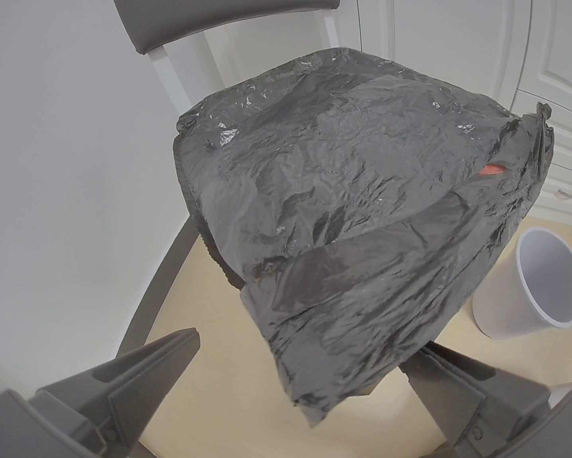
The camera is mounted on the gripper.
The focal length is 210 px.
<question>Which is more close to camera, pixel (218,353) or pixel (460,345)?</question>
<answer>pixel (460,345)</answer>
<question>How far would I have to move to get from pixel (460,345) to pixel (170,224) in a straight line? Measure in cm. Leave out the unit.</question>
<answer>96.7</answer>
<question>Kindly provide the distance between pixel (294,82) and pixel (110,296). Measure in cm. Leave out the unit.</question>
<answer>71.0</answer>
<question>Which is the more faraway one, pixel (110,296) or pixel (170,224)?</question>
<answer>pixel (170,224)</answer>
